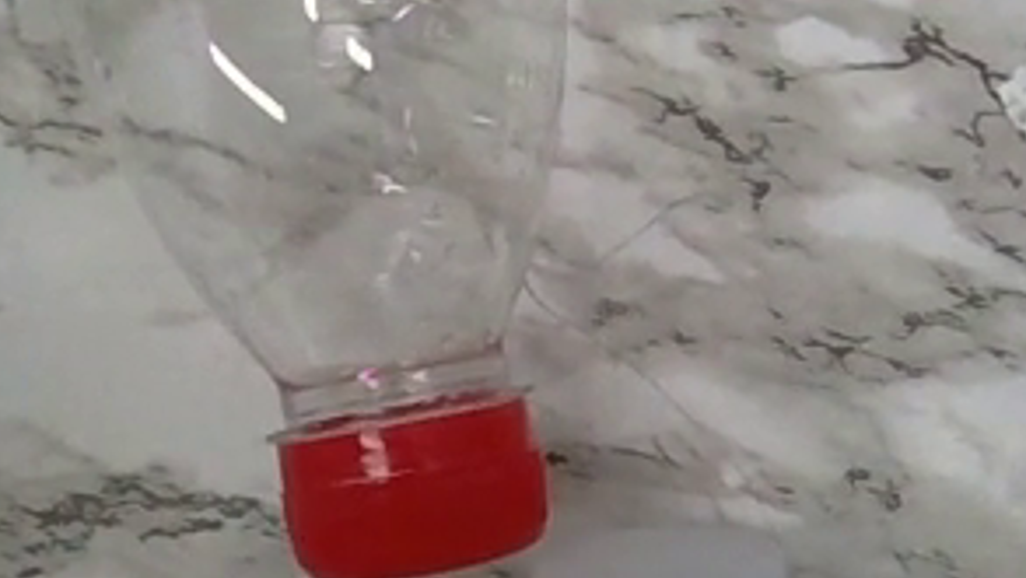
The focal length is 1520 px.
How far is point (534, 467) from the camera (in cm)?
18.2
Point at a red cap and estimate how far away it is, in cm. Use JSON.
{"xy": [414, 492], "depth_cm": 17.8}
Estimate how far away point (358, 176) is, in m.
0.18
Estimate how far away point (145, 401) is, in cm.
22.9
